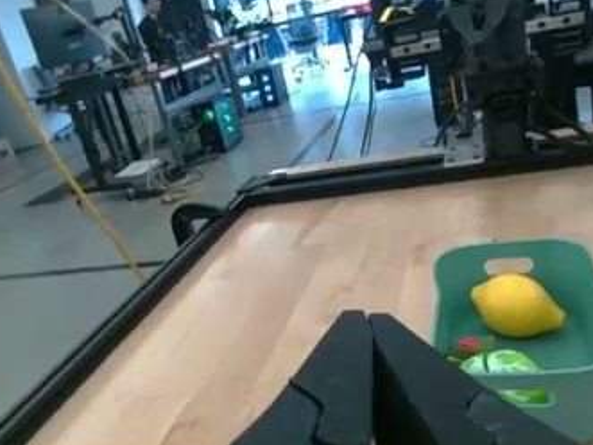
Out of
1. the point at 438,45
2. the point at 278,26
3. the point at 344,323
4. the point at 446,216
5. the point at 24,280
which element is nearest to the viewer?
the point at 344,323

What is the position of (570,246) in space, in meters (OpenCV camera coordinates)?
(0.187, 0.017, 0.388)

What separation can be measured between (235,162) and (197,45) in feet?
3.996

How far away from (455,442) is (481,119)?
2.404ft

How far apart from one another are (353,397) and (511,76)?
67.7 centimetres

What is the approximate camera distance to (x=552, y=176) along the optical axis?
66.9 centimetres

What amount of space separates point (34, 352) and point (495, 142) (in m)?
2.099

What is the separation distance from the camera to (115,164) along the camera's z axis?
421.7 cm

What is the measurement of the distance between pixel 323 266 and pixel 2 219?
4.429 meters

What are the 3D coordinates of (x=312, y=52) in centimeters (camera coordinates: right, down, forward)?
(13.8, -140.2, 486.7)

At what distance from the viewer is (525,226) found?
0.564 meters

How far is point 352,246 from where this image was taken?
614mm

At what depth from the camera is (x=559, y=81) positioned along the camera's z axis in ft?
3.305

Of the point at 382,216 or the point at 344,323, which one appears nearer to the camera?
the point at 344,323

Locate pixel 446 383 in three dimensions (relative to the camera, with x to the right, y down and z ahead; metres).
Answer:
(0.020, 0.021, 0.076)

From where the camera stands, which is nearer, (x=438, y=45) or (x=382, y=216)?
(x=438, y=45)

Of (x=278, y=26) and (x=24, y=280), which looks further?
(x=278, y=26)

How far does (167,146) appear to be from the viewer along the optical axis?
441.6 cm

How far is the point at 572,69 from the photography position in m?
1.007

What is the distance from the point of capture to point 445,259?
1.375 feet

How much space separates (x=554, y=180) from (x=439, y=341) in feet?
1.172

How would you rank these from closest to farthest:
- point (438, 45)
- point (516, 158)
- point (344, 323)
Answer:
1. point (344, 323)
2. point (438, 45)
3. point (516, 158)

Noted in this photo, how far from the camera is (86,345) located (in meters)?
0.513
